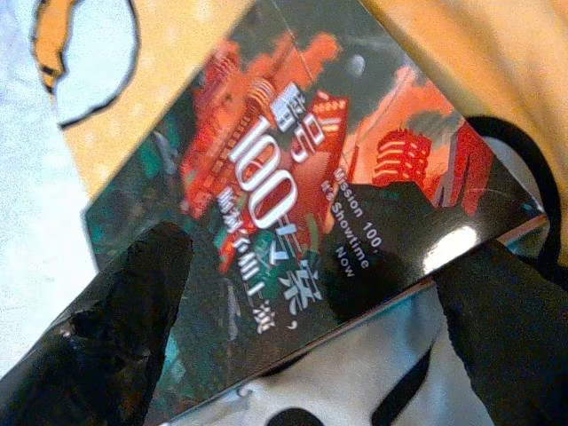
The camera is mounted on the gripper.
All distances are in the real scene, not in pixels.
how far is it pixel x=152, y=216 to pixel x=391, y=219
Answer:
13.4 centimeters
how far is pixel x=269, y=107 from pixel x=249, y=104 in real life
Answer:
1.2 centimeters
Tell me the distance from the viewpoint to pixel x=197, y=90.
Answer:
17.3 centimeters
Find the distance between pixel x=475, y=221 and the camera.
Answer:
9.0 centimeters
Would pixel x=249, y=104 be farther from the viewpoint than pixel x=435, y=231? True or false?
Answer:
True
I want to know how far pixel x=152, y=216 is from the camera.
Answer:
19.2 centimeters
